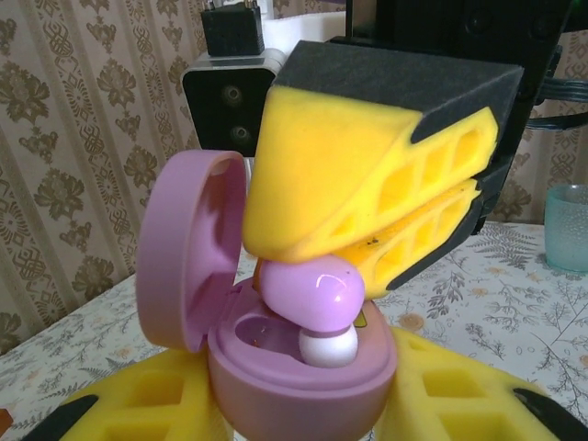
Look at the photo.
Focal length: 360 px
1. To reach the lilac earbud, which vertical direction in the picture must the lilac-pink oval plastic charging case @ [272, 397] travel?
up
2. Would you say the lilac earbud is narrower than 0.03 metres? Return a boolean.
true
